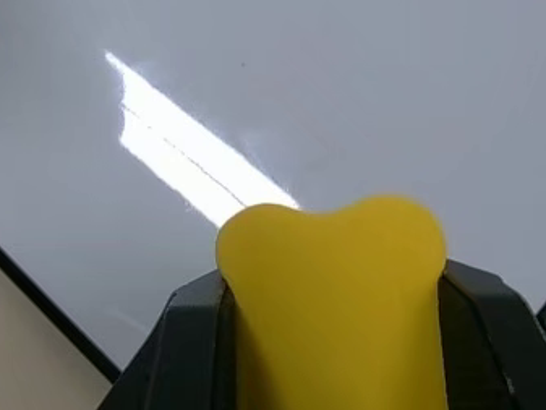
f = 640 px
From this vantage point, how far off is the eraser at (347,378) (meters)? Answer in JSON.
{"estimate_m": 0.084}
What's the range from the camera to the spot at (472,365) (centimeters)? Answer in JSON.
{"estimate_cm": 7.6}
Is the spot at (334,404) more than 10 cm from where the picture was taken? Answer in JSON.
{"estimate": false}
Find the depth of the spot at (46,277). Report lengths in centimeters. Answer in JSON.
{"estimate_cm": 21.3}
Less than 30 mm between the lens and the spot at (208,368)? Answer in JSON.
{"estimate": false}
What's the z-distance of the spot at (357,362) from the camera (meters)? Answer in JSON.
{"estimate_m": 0.085}
